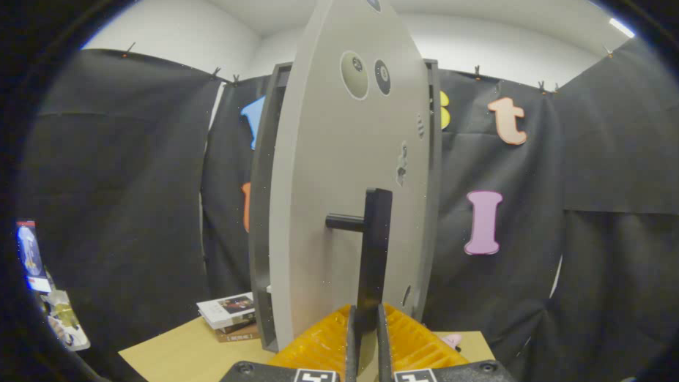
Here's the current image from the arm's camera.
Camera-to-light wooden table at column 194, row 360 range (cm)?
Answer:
46.2 cm
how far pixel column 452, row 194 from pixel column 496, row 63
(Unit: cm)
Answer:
89.2 cm
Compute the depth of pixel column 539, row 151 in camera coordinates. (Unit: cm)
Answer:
79.1 cm
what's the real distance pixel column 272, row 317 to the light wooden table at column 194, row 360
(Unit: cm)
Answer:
36.8 cm
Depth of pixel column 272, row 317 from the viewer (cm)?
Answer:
54.8 cm
